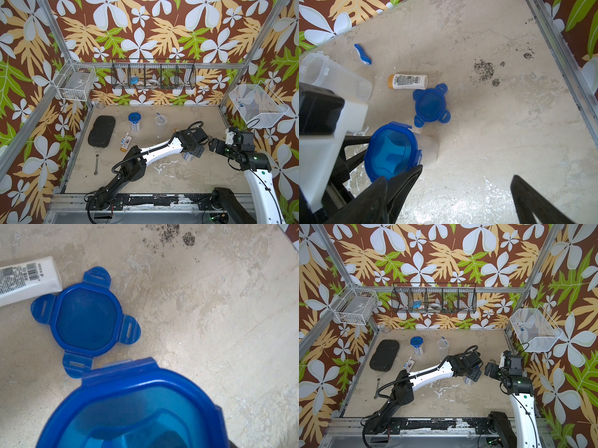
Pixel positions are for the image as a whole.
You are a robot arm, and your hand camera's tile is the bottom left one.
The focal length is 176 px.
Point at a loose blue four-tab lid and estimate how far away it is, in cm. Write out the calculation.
Pixel: (87, 319)
Edge pixels: (66, 288), (105, 353)
Apparent span = sqrt((105 - 66)**2 + (353 - 288)**2) = 76 px
Physical span ~ 8.6 cm
Depth = focal length * physical span / apparent span = 176 * 8.6 / 76 = 19.9 cm
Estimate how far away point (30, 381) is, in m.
0.20
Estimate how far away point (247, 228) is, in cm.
26.3
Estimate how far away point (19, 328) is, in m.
0.21
